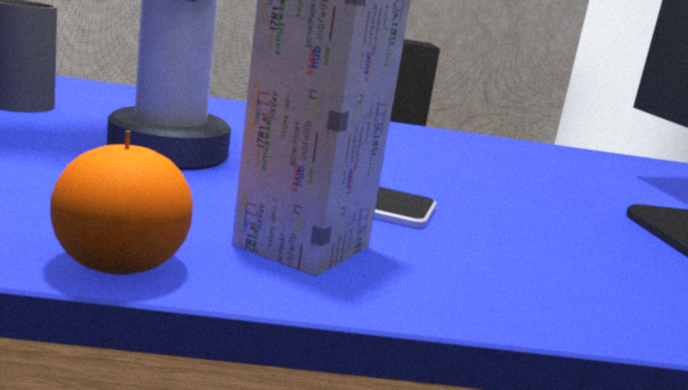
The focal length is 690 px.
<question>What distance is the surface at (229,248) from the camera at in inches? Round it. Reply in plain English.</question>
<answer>The camera sees the surface at (229,248) at a depth of 18 inches.</answer>
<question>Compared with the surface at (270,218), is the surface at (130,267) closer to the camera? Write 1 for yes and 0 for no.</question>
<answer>1</answer>
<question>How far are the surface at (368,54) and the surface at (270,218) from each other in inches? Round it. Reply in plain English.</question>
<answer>Between the surface at (368,54) and the surface at (270,218), the distance is 5 inches.</answer>
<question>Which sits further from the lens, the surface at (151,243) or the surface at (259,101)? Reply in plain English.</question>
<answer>Comparing the surface at (259,101) with the surface at (151,243), the object at greater depth is the surface at (259,101).</answer>
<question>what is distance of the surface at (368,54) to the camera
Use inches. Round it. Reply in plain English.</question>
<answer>The distance between the lens and the surface at (368,54) is 17 inches.</answer>
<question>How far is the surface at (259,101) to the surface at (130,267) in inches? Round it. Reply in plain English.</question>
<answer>Straight-line distance, the surface at (259,101) to the surface at (130,267): 5 inches.</answer>
